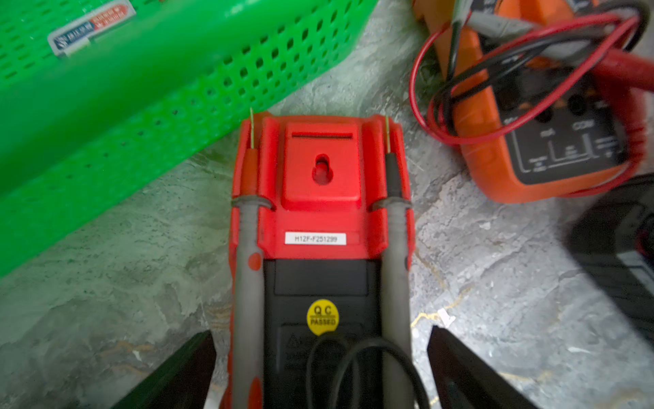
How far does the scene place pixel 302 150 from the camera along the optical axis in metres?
0.093

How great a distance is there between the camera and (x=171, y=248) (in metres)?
0.135

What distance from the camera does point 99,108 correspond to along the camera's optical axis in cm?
6.7

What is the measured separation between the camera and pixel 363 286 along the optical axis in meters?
0.088

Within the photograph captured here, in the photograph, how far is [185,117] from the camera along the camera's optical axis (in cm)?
9.8

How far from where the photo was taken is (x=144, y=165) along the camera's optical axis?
0.371 ft

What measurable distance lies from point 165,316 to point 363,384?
11.5 centimetres

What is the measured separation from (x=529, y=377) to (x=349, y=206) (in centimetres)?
15.0

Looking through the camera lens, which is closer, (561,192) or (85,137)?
(85,137)

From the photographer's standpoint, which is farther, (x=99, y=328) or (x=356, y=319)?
(x=99, y=328)

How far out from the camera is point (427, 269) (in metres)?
0.139

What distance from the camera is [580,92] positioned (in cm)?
11.4

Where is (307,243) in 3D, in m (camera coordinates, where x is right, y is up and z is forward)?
(-0.005, -0.013, 0.091)

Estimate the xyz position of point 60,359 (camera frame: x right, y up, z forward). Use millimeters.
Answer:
(-145, -78, 126)

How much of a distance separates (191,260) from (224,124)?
2.99 inches

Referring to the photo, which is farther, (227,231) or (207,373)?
(227,231)

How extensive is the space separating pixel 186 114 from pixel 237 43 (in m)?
0.038
